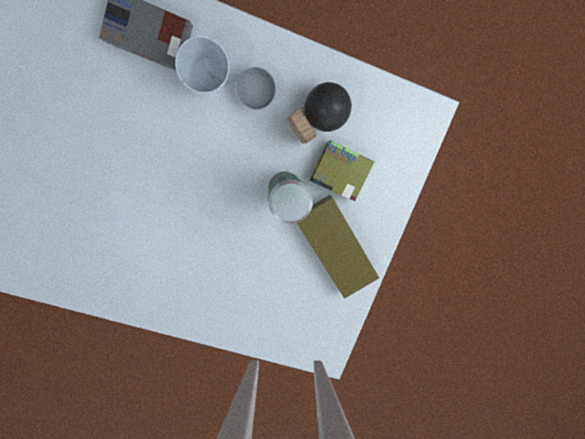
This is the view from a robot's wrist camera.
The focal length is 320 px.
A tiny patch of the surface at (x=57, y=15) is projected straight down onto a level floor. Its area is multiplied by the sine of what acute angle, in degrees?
90 deg
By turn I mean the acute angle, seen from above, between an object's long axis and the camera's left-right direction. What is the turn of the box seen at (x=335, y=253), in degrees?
59 deg
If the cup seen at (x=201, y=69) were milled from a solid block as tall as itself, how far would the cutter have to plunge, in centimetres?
5 cm
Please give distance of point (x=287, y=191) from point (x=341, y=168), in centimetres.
14 cm
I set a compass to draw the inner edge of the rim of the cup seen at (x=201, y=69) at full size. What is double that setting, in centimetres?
6 cm
